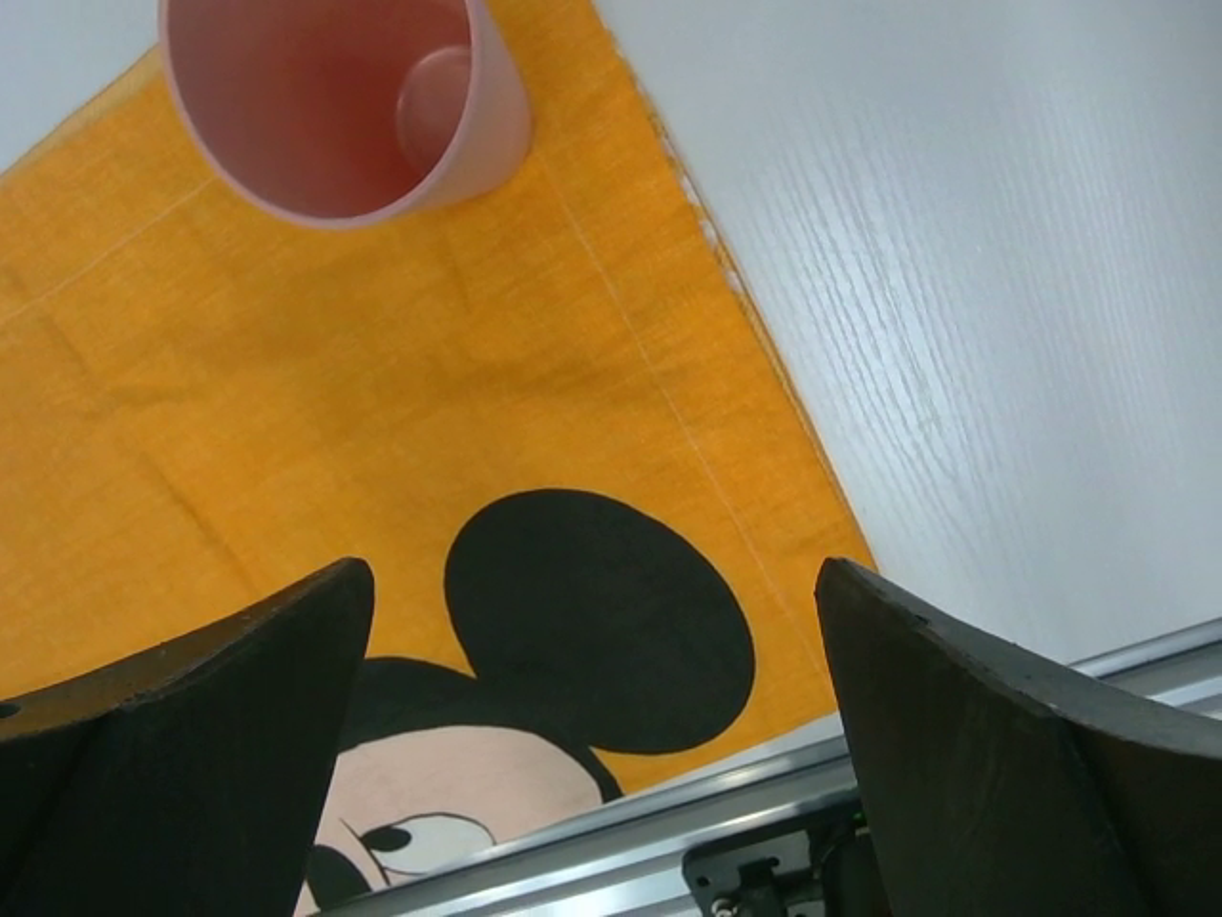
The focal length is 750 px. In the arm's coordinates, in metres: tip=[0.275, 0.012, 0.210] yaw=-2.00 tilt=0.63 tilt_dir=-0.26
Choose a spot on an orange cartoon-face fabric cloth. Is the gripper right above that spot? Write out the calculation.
Orange cartoon-face fabric cloth: pixel (510, 396)
Going straight down, the gripper lands at: (648, 404)
Gap right in the picture ≈ -0.063 m
Gap up in the picture ≈ 0.002 m
Picture right, in the arm's axes = (cos(yaw), sin(yaw)) = (cos(-2.00), sin(-2.00)) = (-0.416, -0.909)
Picture up, in the arm's axes = (-sin(yaw), cos(yaw)) = (0.909, -0.416)
Move = gap right × picture right + gap up × picture up = -0.063 × (-0.416, -0.909) + 0.002 × (0.909, -0.416) = (0.028, 0.056) m
Target = tip + move = (0.275, 0.012) + (0.028, 0.056) = (0.303, 0.068) m
Distance to move = √(0.028² + 0.056²) = 0.063 m
Lined up (within 0.02 m)? 0.063 ≥ 0.02, so no
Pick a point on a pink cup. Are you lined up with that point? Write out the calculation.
Pink cup: pixel (346, 113)
Going straight down, the gripper lands at: (648, 404)
Gap right in the picture ≈ -0.110 m
Gap up in the picture ≈ 0.113 m
Picture right, in the arm's axes = (cos(yaw), sin(yaw)) = (cos(-2.00), sin(-2.00)) = (-0.416, -0.909)
Picture up, in the arm's axes = (-sin(yaw), cos(yaw)) = (0.909, -0.416)
Move = gap right × picture right + gap up × picture up = -0.110 × (-0.416, -0.909) + 0.113 × (0.909, -0.416) = (0.148, 0.053) m
Target = tip + move = (0.275, 0.012) + (0.148, 0.053) = (0.423, 0.065) m
Distance to move = √(0.148² + 0.053²) = 0.157 m
Lined up (within 0.02 m)? 0.157 ≥ 0.02, so no
